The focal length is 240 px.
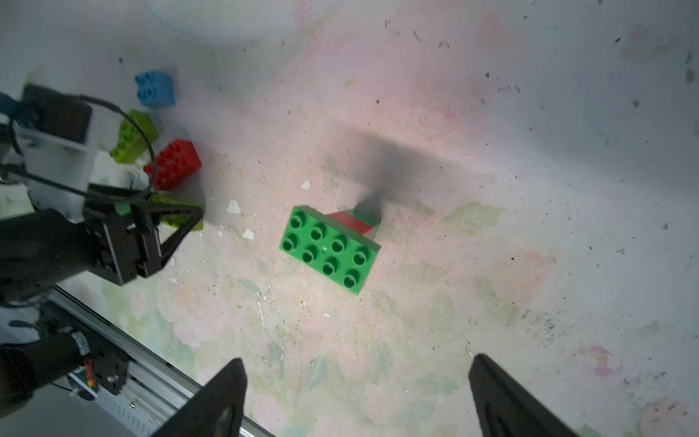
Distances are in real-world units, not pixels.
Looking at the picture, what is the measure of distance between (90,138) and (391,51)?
0.883ft

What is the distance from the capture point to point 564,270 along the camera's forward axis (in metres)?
0.212

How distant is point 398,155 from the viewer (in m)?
0.240

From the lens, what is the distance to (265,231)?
291 millimetres

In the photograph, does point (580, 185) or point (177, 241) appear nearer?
point (580, 185)

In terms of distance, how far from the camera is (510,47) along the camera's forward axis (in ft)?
0.677

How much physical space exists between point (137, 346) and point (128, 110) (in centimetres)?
32.7

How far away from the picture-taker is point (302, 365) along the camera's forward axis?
0.973 feet

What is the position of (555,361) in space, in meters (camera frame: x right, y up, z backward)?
(0.182, -0.114, -0.221)

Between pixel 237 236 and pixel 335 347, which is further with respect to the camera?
pixel 237 236

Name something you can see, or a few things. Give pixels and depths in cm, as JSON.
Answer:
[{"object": "dark green oblong brick", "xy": [328, 248], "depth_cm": 16.2}]

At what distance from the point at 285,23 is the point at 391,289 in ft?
0.931

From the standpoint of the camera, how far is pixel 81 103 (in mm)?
194

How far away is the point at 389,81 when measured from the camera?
0.773ft

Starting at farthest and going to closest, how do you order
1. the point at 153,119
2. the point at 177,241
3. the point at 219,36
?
the point at 153,119 → the point at 219,36 → the point at 177,241

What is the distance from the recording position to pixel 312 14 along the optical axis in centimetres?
24.9

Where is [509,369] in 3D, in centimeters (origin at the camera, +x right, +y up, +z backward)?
(14.8, -12.7, -23.3)

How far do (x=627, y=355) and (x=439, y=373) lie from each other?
155 millimetres
